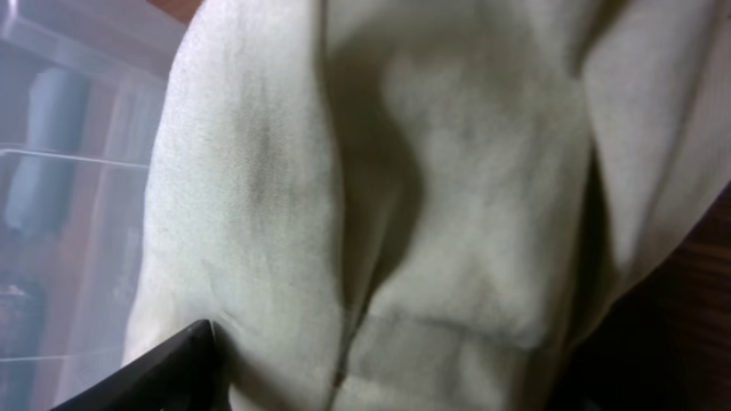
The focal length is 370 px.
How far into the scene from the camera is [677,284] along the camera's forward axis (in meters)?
0.081

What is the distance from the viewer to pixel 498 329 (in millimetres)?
67

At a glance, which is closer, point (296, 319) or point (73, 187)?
point (296, 319)

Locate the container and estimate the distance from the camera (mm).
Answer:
[69, 171], 319 mm

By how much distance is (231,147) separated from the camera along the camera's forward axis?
7.9cm

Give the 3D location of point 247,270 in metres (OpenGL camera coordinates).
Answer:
(-0.025, -0.014, -0.079)

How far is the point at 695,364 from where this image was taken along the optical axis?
78mm

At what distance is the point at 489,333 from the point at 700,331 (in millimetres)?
51

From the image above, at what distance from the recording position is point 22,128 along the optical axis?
0.304 m

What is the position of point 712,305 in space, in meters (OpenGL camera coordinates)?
(0.074, -0.022, -0.078)

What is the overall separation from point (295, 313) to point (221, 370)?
0.025m

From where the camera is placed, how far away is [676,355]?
80 millimetres

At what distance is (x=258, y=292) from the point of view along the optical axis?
0.078m

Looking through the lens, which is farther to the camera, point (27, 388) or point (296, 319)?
point (27, 388)

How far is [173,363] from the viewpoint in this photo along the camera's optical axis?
0.072 m

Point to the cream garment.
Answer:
(434, 206)

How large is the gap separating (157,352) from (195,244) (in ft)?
0.080

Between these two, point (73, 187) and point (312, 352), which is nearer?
point (312, 352)

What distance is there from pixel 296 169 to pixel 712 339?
0.094 meters
